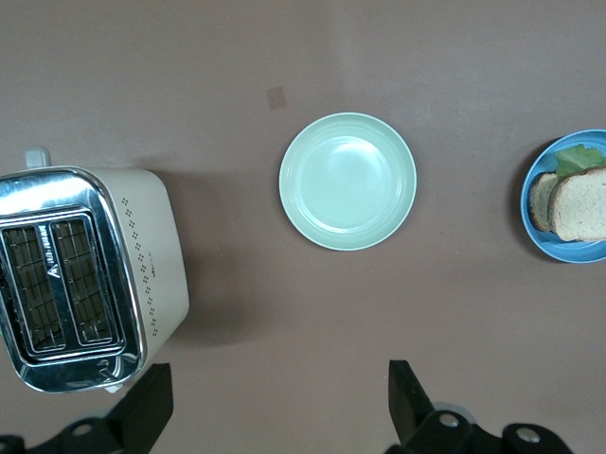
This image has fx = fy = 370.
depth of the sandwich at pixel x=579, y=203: 52 cm.
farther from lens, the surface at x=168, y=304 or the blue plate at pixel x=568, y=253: The blue plate at pixel x=568, y=253.
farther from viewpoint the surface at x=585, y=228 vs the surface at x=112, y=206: The surface at x=585, y=228.
